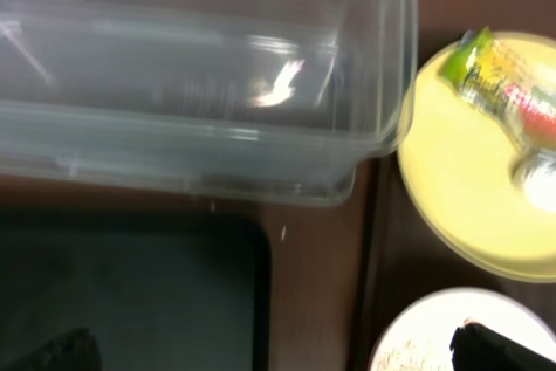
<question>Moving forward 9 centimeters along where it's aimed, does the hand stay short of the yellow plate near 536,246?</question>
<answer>Yes.</answer>
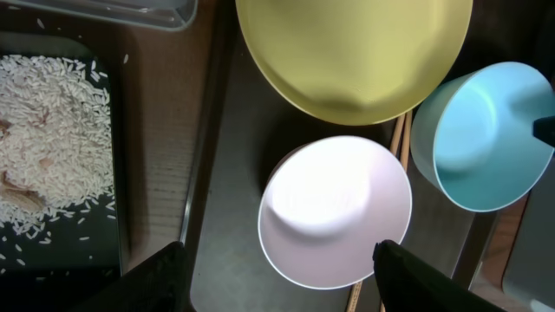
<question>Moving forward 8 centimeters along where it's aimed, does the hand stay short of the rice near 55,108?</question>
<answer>Yes.</answer>
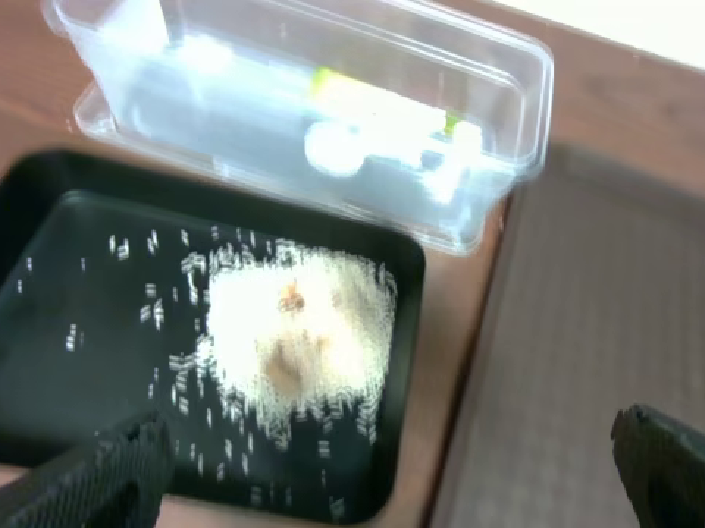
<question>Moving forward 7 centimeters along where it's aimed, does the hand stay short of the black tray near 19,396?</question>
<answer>Yes.</answer>
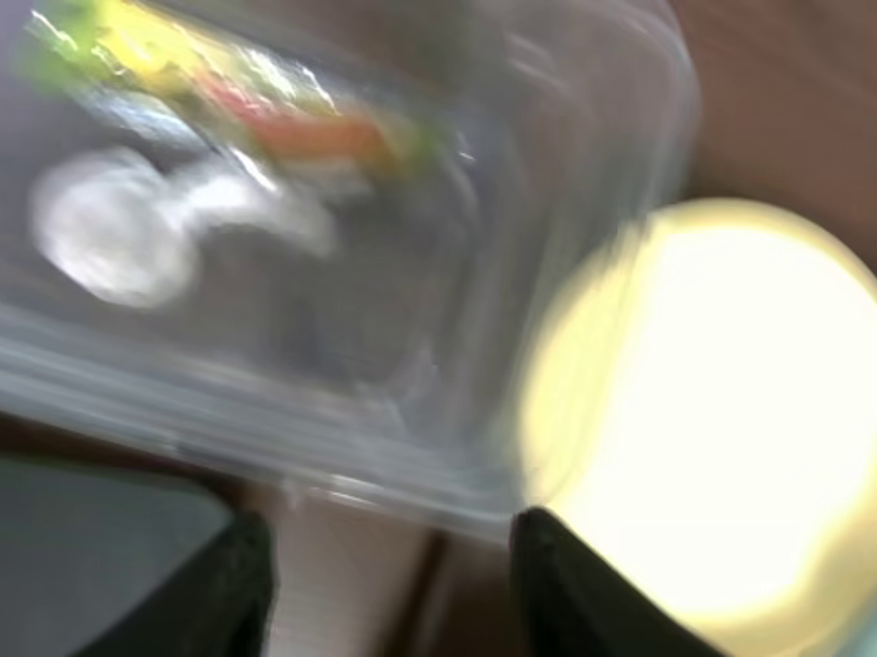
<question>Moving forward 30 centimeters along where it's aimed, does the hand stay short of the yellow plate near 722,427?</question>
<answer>No.</answer>
